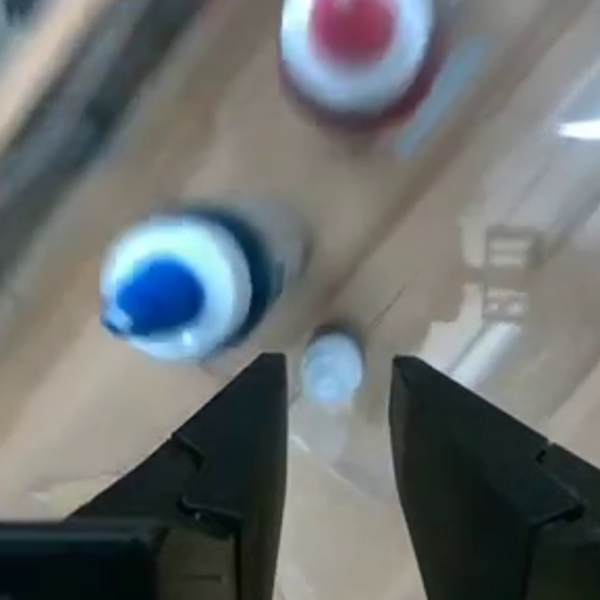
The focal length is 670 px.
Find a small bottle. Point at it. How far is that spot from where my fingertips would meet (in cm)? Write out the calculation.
Where the fingertips would meet: pixel (350, 392), depth ≈ 11.0 cm
Small bottle: pixel (358, 32), depth ≈ 11.3 cm
Forward = object depth - fingertip depth = 11.3 - 11.0 = 0.3 cm
Right of the fingertips ≈ 0.2 cm
Down from the fingertips ≈ -6.0 cm
Total distance = √(forward² + right² + down²) = √(0.3² + 0.2² + (-6.0)²) = 6.0 cm
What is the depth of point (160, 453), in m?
0.071
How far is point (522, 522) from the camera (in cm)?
6.2
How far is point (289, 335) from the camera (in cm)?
22.9
